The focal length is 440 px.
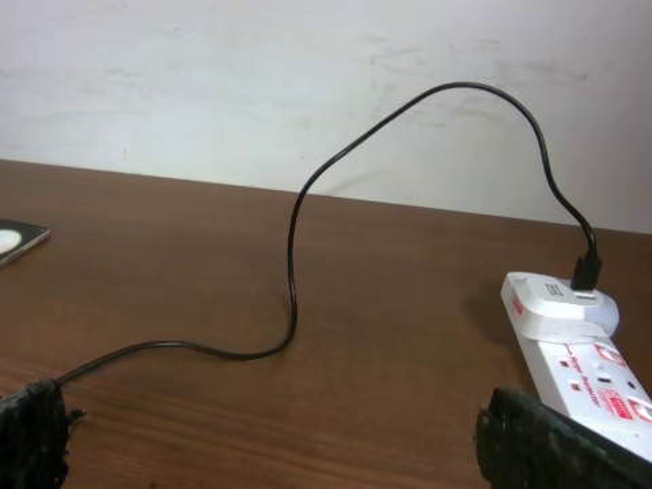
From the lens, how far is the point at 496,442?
95mm

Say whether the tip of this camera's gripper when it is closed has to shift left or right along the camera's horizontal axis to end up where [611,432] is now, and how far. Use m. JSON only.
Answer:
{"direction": "right", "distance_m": 0.182}

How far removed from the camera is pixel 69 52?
558mm

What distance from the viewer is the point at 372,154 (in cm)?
59.5

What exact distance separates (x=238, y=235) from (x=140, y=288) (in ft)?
0.452

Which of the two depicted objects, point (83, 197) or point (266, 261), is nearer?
point (266, 261)

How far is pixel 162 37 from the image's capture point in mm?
542

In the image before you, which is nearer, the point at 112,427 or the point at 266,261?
the point at 112,427

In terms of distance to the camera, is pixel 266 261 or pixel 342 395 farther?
pixel 266 261

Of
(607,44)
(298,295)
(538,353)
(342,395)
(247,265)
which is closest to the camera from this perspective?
(342,395)

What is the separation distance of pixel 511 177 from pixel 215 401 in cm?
47.4

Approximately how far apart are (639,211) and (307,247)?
0.435m

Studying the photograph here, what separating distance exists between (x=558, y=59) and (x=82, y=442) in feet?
1.953

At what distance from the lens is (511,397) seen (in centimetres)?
9.1

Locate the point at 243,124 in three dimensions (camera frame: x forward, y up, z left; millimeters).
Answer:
(588, 163, 112)

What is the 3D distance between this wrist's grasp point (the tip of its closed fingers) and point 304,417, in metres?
0.218

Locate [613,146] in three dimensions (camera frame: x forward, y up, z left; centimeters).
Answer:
(56.7, 11.9, -34.4)

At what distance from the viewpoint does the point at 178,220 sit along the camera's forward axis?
52.1 centimetres

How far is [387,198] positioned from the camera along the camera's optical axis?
624mm

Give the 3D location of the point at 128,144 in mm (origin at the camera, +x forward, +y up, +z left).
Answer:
(614, 146, 288)

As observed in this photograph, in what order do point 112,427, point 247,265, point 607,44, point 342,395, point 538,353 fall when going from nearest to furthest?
point 112,427 → point 342,395 → point 538,353 → point 247,265 → point 607,44

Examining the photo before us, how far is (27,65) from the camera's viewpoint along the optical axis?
56.9 cm

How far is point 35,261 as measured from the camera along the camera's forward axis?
0.415 m

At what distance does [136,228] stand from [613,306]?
462 millimetres

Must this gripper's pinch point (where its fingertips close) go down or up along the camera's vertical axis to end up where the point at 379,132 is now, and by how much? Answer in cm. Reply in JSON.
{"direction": "up", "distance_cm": 17.9}

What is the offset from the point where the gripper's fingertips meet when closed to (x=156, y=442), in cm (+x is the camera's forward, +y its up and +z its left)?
(17.1, -8.9, 9.5)

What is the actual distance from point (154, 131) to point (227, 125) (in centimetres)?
10.9
